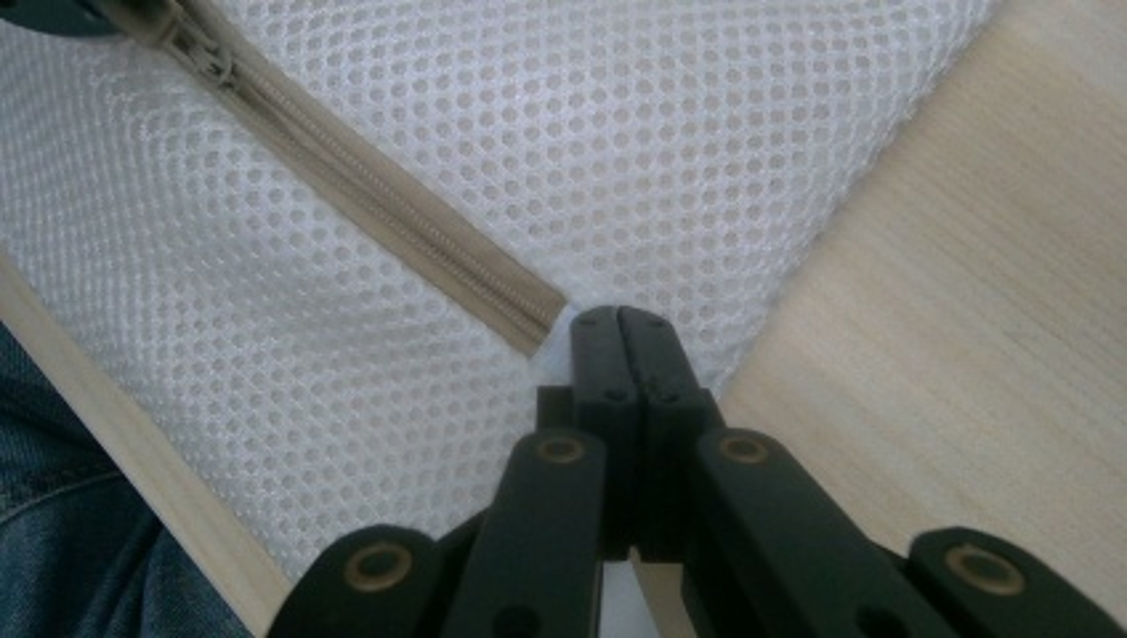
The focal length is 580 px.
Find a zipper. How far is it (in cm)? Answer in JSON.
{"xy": [386, 211], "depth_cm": 11.7}
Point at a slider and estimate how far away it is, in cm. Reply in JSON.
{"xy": [200, 51], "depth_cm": 12.2}
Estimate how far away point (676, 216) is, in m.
0.113
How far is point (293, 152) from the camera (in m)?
0.119
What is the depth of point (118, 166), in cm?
12.3
